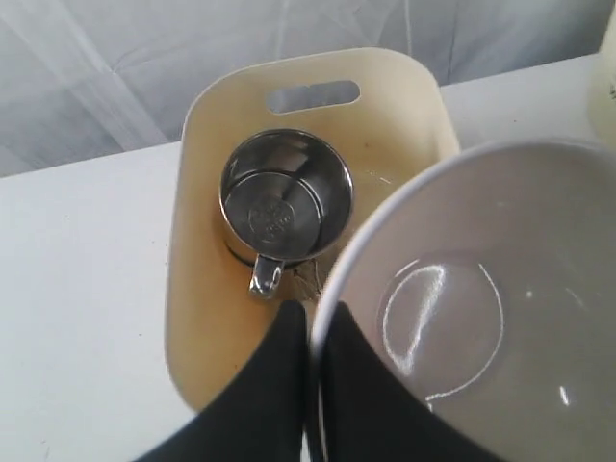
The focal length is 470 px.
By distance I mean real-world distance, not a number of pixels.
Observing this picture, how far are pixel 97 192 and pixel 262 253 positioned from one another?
0.275 meters

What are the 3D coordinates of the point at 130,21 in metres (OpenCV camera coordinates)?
(-0.174, -0.186, 0.472)

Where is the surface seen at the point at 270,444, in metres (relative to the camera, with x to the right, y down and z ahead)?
(-0.005, 0.031, 0.063)

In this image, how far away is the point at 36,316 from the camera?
0.444 m

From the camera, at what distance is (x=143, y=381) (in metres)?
0.397

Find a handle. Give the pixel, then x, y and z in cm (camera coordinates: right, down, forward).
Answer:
(267, 275), at (-2.5, 4.3, 30.6)

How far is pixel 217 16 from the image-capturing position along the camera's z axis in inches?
18.77

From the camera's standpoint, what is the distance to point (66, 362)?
0.416 m

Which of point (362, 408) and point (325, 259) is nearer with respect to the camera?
point (362, 408)

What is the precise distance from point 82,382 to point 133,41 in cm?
33.1

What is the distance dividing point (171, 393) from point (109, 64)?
1.134 feet

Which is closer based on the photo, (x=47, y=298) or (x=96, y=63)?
(x=47, y=298)

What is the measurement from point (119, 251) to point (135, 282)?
40 mm

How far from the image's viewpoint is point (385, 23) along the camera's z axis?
50.5 cm

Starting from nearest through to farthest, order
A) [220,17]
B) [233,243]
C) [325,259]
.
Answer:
[233,243] < [325,259] < [220,17]

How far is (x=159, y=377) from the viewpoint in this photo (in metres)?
0.396

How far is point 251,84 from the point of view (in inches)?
14.13

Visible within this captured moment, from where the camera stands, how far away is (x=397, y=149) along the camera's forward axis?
412 mm

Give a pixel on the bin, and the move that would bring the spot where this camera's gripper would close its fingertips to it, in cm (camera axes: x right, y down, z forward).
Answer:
(188,288), offset (-7.3, 1.5, 16.5)
